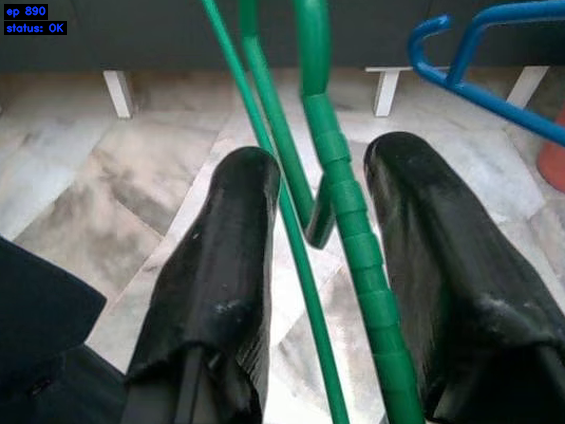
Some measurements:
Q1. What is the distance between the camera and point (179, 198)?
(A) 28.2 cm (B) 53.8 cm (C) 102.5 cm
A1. (C)

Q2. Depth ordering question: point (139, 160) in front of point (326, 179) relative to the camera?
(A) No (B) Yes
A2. (A)

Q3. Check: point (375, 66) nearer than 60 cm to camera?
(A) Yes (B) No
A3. (B)

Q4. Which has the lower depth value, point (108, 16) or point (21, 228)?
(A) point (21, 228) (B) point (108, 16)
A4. (B)

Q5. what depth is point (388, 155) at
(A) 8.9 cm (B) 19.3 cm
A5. (A)

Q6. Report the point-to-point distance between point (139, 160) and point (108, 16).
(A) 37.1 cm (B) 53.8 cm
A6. (A)

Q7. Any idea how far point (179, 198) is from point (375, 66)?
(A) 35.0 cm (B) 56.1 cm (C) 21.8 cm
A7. (B)

